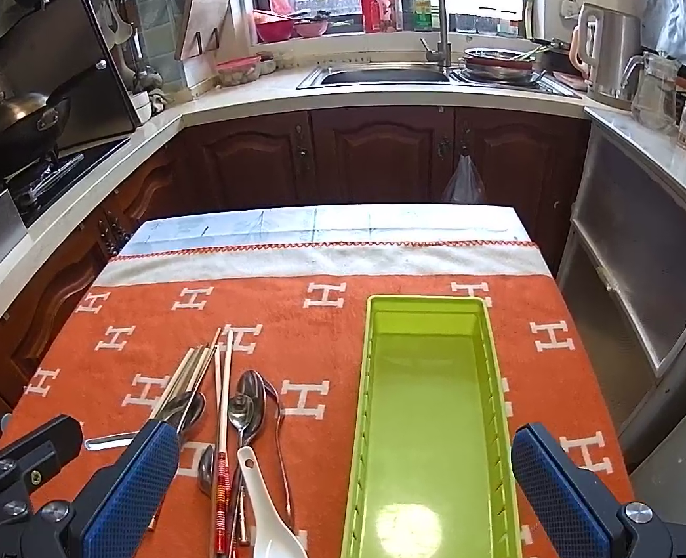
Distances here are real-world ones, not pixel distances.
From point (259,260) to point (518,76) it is 974 mm.
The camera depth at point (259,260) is 552 mm.
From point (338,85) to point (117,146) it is 590 mm.
